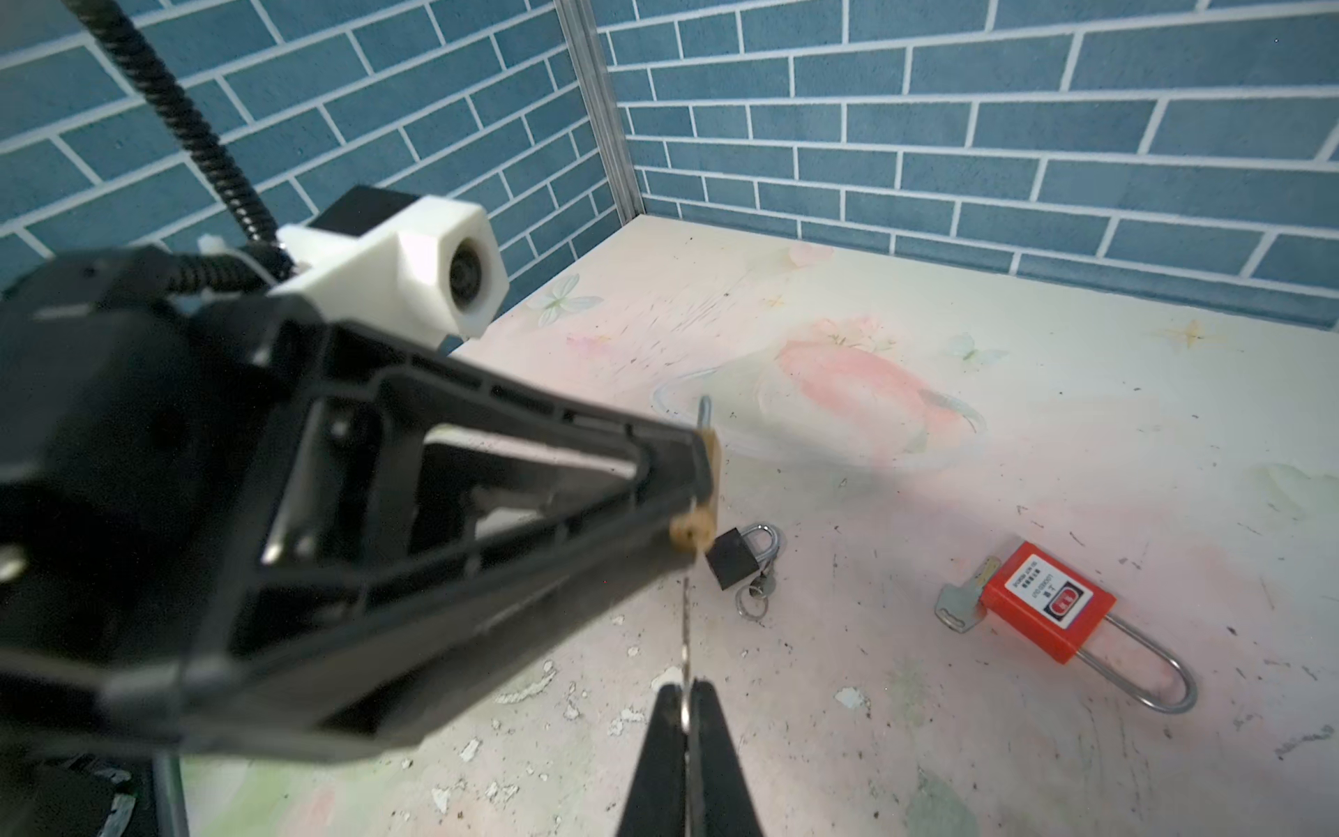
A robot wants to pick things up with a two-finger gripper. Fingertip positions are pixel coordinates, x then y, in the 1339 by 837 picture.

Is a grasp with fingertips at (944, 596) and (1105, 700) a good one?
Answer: No

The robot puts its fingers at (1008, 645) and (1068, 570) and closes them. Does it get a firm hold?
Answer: Yes

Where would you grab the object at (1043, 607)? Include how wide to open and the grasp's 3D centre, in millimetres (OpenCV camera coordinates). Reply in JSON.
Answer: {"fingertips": [[955, 575], [1118, 670]], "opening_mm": 78, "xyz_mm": [189, 91, 256]}

